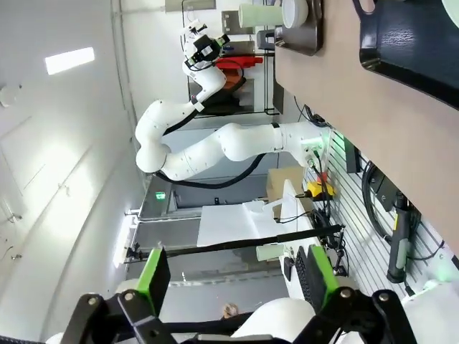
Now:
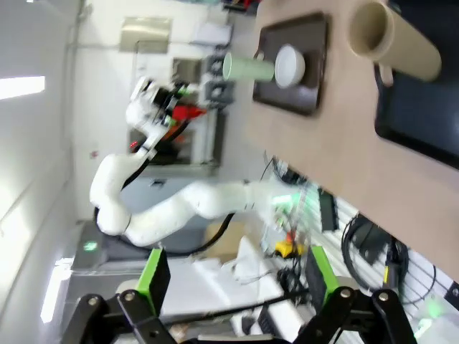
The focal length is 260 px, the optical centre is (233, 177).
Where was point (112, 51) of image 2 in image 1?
[159, 13]
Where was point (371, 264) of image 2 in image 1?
[388, 209]
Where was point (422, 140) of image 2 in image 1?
[404, 69]
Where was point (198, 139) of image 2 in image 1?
[258, 87]
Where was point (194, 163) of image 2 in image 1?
[257, 111]
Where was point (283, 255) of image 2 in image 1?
[313, 195]
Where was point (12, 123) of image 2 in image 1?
[68, 93]
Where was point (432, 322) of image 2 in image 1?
[438, 285]
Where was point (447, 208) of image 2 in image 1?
[433, 148]
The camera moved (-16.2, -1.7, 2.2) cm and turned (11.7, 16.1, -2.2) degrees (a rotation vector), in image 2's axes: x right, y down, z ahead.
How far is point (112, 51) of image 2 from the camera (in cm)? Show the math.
Same point in image 1: (159, 13)
Lens distortion: too large to triangulate
Estimated depth ≈ 338.5 cm
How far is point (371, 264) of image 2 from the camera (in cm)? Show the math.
Same point in image 1: (388, 209)
Lens distortion: too large to triangulate
Estimated depth ≈ 61.2 cm
